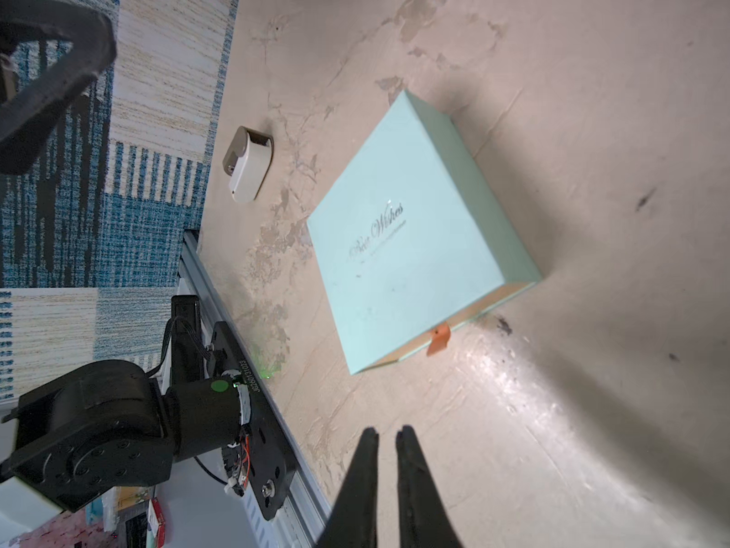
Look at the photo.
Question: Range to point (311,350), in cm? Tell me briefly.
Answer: From the viewpoint of this photo, point (311,350) is 24.6cm away.

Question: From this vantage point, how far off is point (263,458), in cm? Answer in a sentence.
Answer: Relative to the camera, point (263,458) sits at a depth of 28.1cm.

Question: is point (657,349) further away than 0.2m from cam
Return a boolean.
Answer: False

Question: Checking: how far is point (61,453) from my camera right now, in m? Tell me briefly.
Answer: Measured from the camera, point (61,453) is 0.214m away.

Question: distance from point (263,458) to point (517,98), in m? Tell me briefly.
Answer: Taking depth into account, point (263,458) and point (517,98) are 0.312m apart.

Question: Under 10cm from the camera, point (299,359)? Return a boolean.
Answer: False

